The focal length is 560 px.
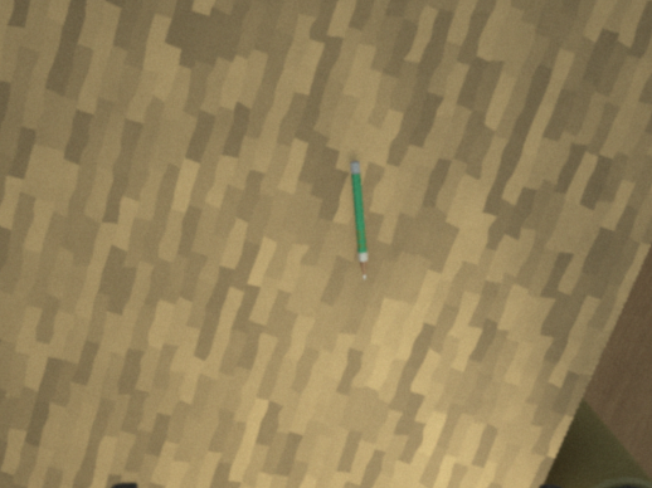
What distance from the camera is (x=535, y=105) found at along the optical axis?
40.7 centimetres

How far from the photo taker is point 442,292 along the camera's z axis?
17.42 inches

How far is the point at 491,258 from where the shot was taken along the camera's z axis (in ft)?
1.427

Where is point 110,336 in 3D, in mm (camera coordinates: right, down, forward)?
(-168, 72, 459)

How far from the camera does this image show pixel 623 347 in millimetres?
1194

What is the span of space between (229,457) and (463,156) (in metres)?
0.310

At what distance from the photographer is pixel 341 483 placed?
1.585 feet

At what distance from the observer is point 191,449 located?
1.574ft

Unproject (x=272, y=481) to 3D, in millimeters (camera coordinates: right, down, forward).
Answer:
(-44, 198, 484)

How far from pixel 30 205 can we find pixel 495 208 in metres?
0.349

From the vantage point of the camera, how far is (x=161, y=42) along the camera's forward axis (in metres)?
0.407

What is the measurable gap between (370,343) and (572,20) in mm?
288

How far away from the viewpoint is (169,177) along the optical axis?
16.90 inches

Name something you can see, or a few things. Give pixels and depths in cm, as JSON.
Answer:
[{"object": "pencil", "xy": [359, 215], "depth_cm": 42.4}]
